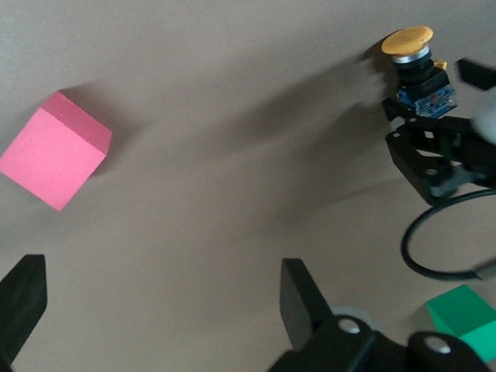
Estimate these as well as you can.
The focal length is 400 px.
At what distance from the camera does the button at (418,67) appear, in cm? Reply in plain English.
The distance between the lens and the button at (418,67) is 32.9 centimetres.
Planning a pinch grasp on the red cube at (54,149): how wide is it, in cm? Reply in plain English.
The real width of the red cube at (54,149) is roughly 5.9 centimetres.
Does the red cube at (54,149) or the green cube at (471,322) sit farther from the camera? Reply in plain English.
As for the red cube at (54,149) and the green cube at (471,322), the farther away is the green cube.
